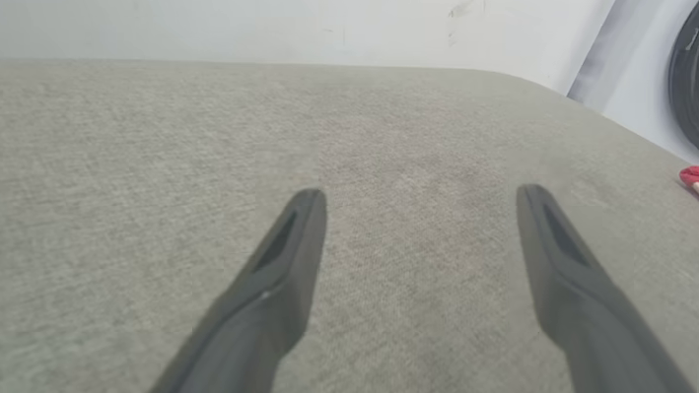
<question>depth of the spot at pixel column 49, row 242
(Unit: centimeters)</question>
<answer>Roughly 15.3cm.</answer>
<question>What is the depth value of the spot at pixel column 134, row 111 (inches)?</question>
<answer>Roughly 9.0in.</answer>
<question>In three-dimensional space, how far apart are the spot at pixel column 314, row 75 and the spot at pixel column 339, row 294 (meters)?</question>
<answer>Roughly 0.190m.</answer>
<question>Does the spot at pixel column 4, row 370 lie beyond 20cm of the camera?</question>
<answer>Nope.</answer>
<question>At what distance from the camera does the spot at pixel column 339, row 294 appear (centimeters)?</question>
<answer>Roughly 15.8cm.</answer>
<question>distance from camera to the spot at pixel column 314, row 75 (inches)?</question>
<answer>Roughly 12.4in.</answer>
